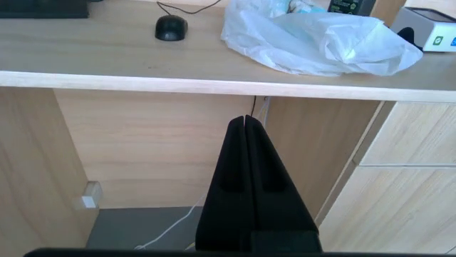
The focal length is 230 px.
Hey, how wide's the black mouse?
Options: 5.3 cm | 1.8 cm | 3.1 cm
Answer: 5.3 cm
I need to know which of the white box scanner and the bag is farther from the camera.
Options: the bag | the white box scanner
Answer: the white box scanner
